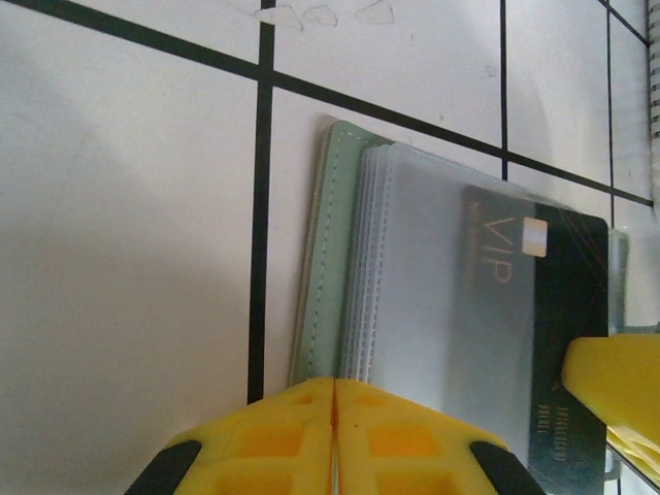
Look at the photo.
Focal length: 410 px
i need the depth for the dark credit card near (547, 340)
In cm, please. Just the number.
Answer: 13.4
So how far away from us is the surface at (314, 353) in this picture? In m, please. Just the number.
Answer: 0.097
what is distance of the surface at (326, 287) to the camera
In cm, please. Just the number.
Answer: 9.9
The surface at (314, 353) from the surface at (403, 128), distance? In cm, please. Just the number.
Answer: 7.1
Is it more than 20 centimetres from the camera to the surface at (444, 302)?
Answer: no
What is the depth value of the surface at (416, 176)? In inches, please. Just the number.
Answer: 4.1
